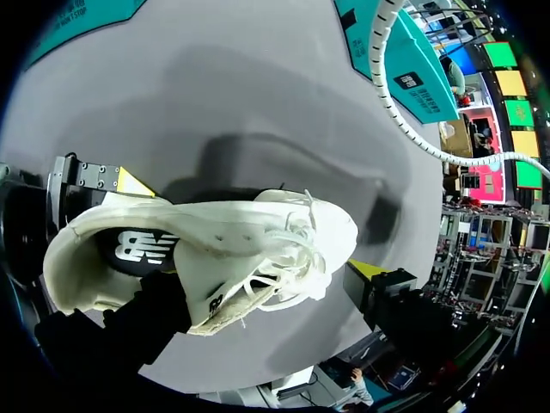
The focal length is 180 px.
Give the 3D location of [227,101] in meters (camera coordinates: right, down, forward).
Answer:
(-0.057, -0.105, 0.175)

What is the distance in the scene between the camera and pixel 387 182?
0.305m

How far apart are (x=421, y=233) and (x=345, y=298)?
0.349 m

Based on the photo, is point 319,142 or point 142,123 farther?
point 319,142

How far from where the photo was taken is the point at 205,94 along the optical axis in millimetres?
164

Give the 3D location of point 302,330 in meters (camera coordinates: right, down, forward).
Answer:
(0.039, 0.217, 0.238)

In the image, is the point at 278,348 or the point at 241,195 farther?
the point at 278,348

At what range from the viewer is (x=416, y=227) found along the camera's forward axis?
15.40 inches

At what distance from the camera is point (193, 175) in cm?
16.7

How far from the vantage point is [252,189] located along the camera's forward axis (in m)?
0.194

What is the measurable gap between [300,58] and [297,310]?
1.224 feet

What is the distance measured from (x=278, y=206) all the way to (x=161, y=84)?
0.183m

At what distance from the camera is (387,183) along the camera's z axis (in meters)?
0.305

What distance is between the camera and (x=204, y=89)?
0.533 ft

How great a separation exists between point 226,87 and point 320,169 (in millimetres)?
156

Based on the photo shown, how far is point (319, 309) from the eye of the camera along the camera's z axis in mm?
248

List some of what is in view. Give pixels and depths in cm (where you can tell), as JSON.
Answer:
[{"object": "insole", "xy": [137, 245], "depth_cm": 11.1}, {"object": "tongue", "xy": [225, 297]}]

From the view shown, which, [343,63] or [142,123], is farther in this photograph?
[343,63]
